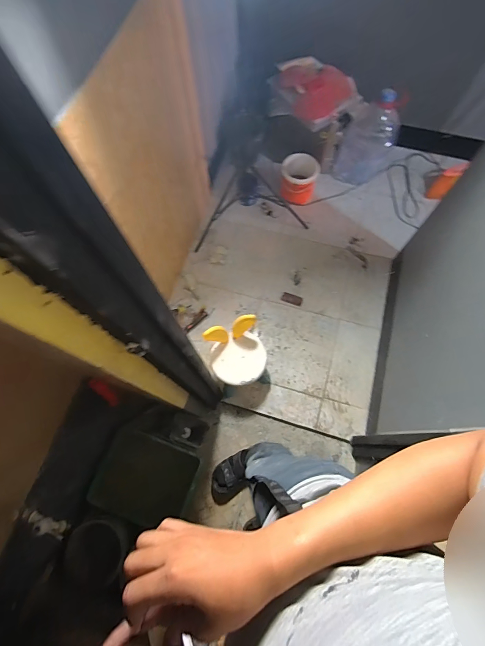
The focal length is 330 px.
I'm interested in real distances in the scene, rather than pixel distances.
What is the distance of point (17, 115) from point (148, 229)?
1.079 metres

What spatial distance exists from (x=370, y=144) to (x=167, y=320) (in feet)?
5.204

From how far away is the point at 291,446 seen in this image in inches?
57.05

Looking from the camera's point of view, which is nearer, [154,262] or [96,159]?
[96,159]

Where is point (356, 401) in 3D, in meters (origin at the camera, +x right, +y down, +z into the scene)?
(0.509, 0.347, 1.474)

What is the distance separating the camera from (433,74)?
1.532 m

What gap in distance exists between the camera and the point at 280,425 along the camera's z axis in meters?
1.454

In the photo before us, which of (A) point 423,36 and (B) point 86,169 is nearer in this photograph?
(B) point 86,169

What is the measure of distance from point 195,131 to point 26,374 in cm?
114.1

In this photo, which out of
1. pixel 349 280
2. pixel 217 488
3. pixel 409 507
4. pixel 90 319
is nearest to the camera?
pixel 409 507

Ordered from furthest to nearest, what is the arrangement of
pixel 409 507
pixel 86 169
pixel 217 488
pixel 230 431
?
1. pixel 230 431
2. pixel 217 488
3. pixel 86 169
4. pixel 409 507

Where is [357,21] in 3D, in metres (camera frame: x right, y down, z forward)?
(0.503, -1.318, 1.445)

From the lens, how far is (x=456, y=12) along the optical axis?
133.6cm

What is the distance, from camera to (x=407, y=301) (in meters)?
1.343

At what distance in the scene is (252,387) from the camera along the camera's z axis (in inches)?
58.70

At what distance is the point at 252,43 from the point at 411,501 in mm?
1821

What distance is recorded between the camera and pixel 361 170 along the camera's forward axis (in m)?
1.735

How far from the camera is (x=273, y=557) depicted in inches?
11.99

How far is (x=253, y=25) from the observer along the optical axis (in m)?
1.423

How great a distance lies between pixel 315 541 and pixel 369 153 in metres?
1.799

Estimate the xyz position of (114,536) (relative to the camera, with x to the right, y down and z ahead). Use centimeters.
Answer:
(-45.2, 75.4, 116.9)

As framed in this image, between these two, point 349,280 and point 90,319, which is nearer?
point 90,319

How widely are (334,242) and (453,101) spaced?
0.827 meters
